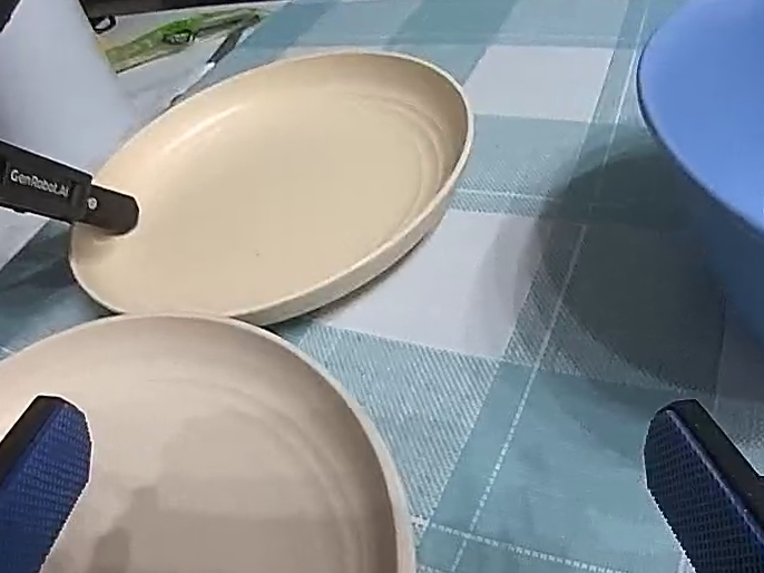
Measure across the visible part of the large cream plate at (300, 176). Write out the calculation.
True size ~ 19.7 cm
Edge pixels: (72, 265), (471, 122)
Size in the image = sqrt((471 - 72)**2 + (265 - 122)**2) = 424 px
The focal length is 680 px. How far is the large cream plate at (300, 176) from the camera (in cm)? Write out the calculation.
Depth = focal length * true size / size in the image = 680 * 19.7 / 424 = 31.6 cm
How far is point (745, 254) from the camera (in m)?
0.142
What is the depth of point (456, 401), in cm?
22.0
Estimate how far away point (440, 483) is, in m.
0.198
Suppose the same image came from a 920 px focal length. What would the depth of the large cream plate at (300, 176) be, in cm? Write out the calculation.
Depth = focal length * true size / size in the image = 920 * 19.7 / 424 = 42.7 cm
